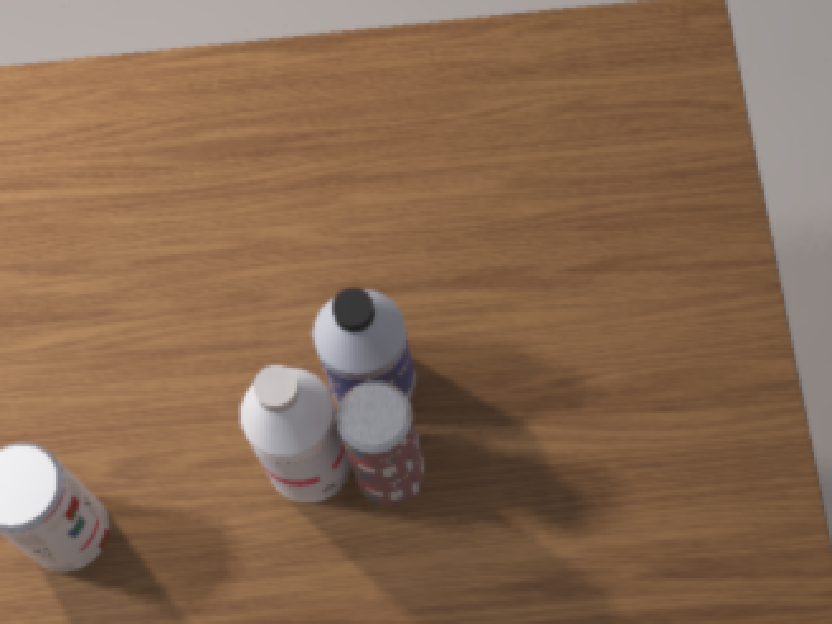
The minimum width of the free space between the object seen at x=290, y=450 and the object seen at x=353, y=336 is 1.7 centimetres.
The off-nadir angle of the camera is 25 degrees.
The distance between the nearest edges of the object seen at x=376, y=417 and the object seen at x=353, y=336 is 2.1 centimetres.
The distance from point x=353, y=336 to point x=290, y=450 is 9.5 centimetres.
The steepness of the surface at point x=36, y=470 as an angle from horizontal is 1 degree.
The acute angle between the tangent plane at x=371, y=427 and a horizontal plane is 0 degrees.
